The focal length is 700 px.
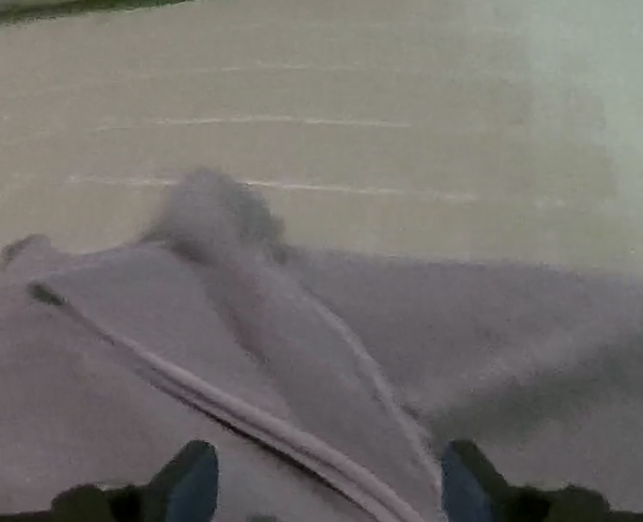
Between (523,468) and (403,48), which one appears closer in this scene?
(523,468)

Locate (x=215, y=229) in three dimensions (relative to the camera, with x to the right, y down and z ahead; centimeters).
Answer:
(-3.8, -1.1, 25.1)

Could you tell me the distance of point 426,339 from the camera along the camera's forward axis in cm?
23.6

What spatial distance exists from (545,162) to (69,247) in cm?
22.1

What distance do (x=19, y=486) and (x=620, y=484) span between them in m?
0.193

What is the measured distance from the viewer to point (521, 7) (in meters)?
0.383

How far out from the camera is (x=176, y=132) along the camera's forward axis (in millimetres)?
351

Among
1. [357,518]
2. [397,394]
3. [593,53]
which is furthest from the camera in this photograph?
[593,53]

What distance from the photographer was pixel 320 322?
0.240 metres

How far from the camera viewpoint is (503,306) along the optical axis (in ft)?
0.791

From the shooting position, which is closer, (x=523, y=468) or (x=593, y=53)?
(x=523, y=468)

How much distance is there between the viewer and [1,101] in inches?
15.83

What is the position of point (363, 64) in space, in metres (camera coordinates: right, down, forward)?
(0.022, -0.106, 0.366)

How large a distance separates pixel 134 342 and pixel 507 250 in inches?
5.81

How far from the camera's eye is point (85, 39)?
0.430m

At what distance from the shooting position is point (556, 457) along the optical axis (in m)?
0.207

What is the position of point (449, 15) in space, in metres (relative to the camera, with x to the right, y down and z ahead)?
(0.074, -0.144, 0.387)

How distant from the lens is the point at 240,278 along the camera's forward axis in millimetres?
237

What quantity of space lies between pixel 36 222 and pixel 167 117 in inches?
3.53

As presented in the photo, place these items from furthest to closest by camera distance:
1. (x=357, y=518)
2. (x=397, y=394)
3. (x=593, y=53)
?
(x=593, y=53) → (x=397, y=394) → (x=357, y=518)

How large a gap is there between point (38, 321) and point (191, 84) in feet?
0.598

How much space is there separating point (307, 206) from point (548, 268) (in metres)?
0.108
